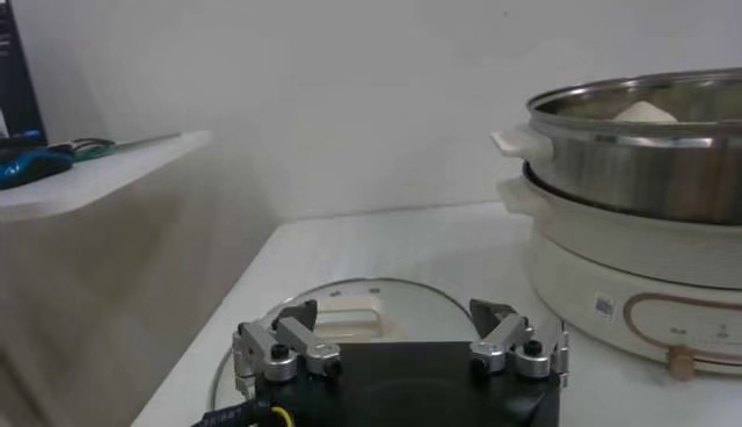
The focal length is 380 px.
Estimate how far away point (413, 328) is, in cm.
42.7
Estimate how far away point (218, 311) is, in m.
0.521
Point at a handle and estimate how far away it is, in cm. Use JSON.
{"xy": [518, 142], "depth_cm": 36.9}
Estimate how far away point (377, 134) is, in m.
0.706
